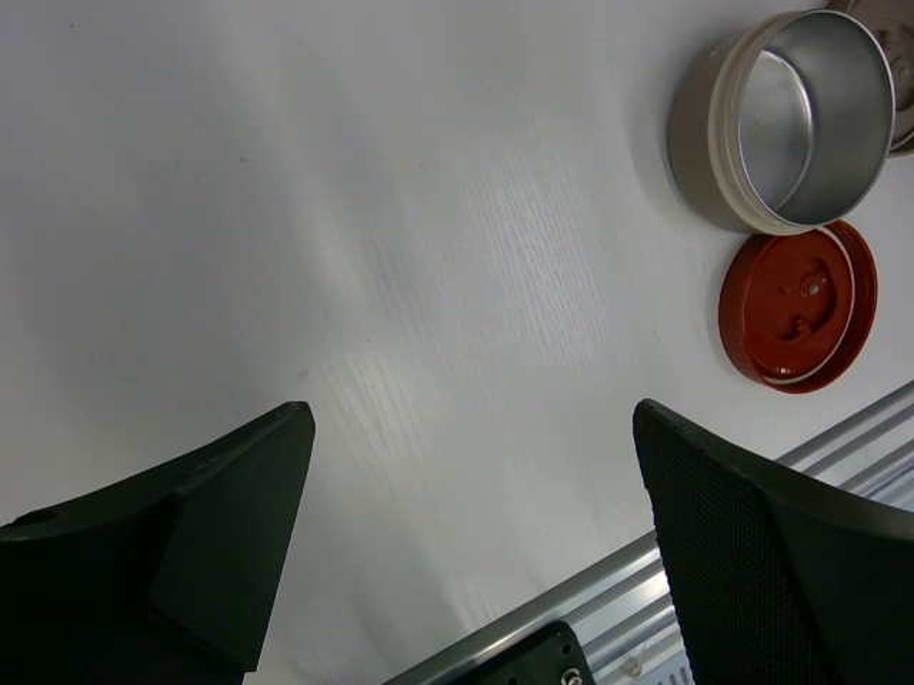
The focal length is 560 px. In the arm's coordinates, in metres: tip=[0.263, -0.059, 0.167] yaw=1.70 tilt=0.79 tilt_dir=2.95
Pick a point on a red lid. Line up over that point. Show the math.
Red lid: at (797, 296)
Where the gripper would land: (384, 343)
Gap right in the picture ≈ 0.276 m
Gap up in the picture ≈ 0.020 m
Picture right, in the arm's axes = (cos(yaw), sin(yaw)) = (cos(1.70), sin(1.70)) = (-0.129, 0.992)
Picture up, in the arm's axes = (-sin(yaw), cos(yaw)) = (-0.992, -0.129)
Move = gap right × picture right + gap up × picture up = 0.276 × (-0.129, 0.992) + 0.020 × (-0.992, -0.129) = (-0.055, 0.271) m
Goal = tip + move = (0.263, -0.059) + (-0.055, 0.271) = (0.208, 0.212) m
Distance to move = √((-0.055)² + 0.271²) = 0.277 m
Lined up to begin with (within 0.02 m)? 0.277 ≥ 0.02, so no
